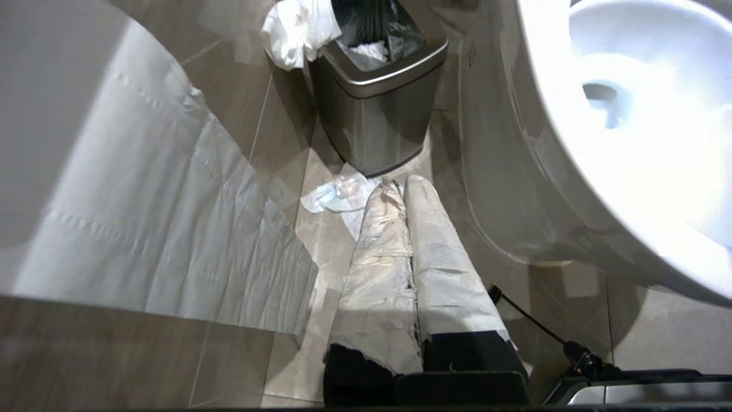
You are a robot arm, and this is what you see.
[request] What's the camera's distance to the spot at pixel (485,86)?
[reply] approx. 679 mm
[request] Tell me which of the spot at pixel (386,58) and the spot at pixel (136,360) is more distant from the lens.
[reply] the spot at pixel (386,58)
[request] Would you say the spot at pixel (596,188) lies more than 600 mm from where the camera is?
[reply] no
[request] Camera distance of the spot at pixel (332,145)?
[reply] approx. 821 mm
